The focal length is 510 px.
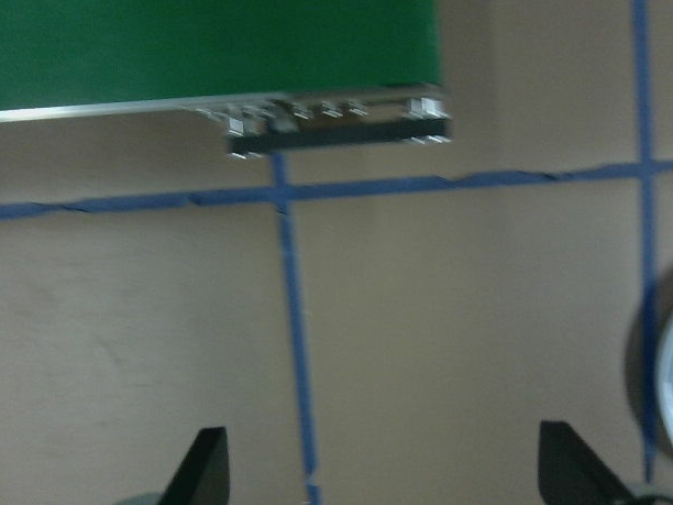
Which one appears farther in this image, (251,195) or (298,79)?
(251,195)

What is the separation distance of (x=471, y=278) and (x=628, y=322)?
0.115 metres

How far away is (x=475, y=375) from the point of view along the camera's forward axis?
0.359 m

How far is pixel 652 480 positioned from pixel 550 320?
0.500ft

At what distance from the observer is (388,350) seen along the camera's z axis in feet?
1.169

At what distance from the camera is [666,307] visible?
350 millimetres

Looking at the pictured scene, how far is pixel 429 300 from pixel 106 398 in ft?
0.781

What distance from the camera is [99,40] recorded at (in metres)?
0.260

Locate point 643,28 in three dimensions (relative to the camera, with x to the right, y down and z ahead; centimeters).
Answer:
(19.7, -14.4, 32.0)

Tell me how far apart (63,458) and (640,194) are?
1.458ft

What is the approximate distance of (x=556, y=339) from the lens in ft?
1.158

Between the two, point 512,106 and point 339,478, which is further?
point 339,478

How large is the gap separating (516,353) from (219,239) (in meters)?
0.220

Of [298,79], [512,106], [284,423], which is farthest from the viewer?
[284,423]

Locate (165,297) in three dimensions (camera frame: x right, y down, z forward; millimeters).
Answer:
(-117, 31, 351)

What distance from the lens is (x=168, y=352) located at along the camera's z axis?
0.357 meters

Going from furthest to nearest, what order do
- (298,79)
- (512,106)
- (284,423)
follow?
(284,423) → (512,106) → (298,79)

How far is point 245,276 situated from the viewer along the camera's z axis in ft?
1.142

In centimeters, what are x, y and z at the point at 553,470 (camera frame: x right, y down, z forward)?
(5.7, 5.8, 13.4)

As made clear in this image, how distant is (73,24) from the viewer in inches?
10.22

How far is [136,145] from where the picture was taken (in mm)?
334

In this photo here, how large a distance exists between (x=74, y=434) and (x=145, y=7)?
292 millimetres

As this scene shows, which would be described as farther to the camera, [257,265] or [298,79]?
[257,265]
